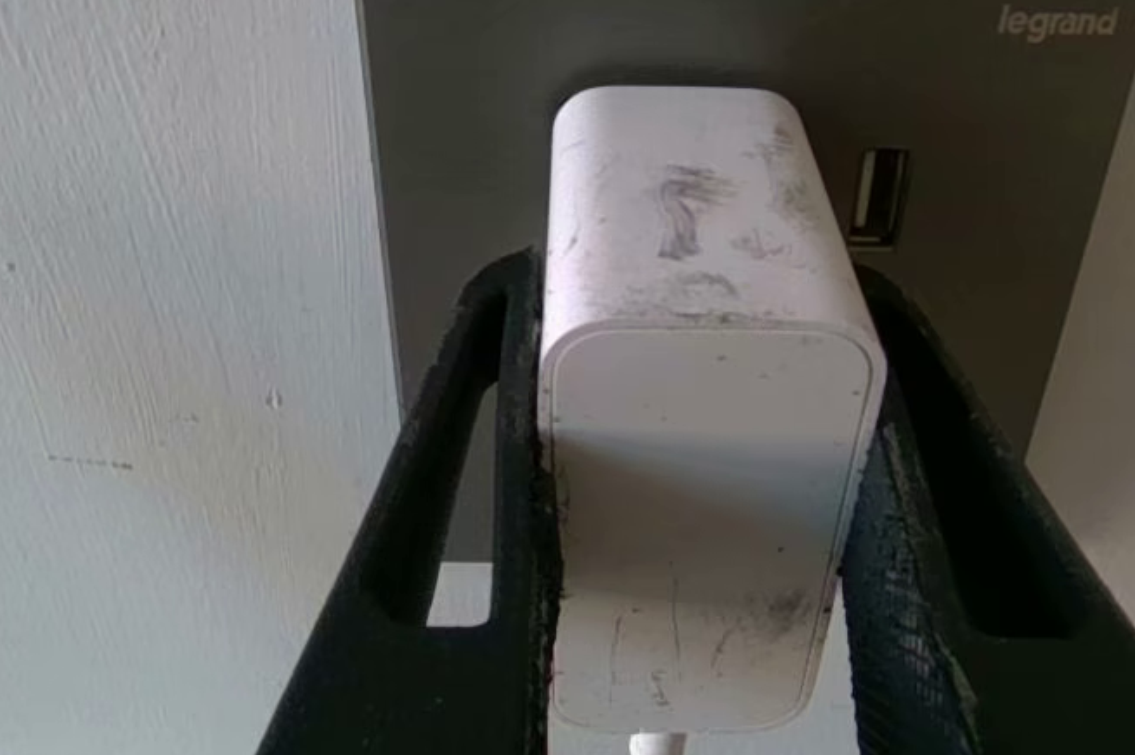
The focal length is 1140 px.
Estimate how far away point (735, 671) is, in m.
0.118
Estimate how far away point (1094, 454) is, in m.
0.166
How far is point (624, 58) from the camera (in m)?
0.130
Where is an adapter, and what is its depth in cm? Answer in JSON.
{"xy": [709, 397], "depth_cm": 9.7}
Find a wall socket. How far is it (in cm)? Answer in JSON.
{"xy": [966, 85], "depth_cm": 13.1}
